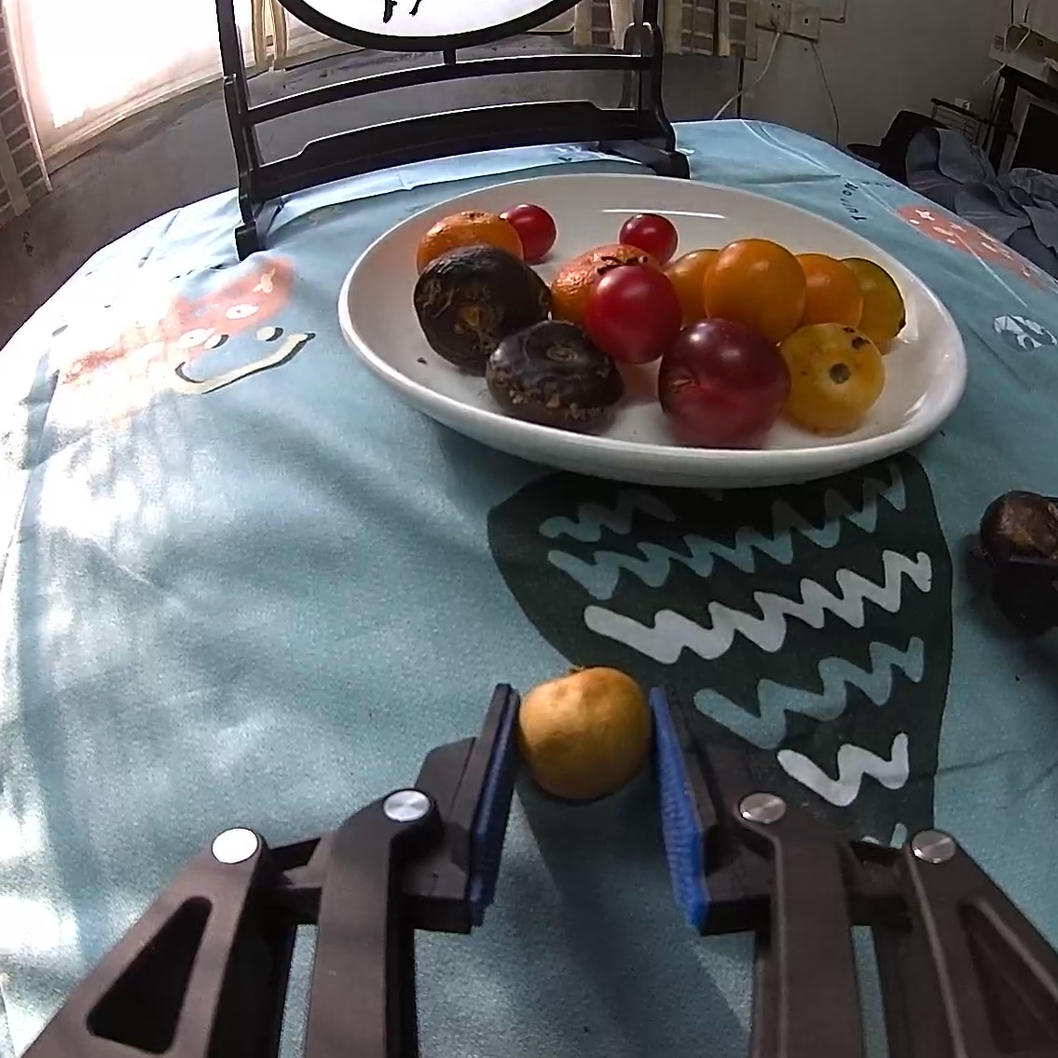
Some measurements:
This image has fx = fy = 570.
Prompt: Were the photo printed and hung upside down on a wall, which of the red tomato at pixel <630, 321> or the fruit at pixel <583, 725> would be seen nearer the ceiling?
Response: the fruit

Prompt: If the camera fired its flash, would the red tomato at pixel <630, 321> catch more of that light than the fruit at pixel <583, 725>?
Response: no

Prompt: To bring the camera into contact with one of the red tomato at pixel <630, 321> or the fruit at pixel <583, 725>, which needs more travel?
Response: the red tomato

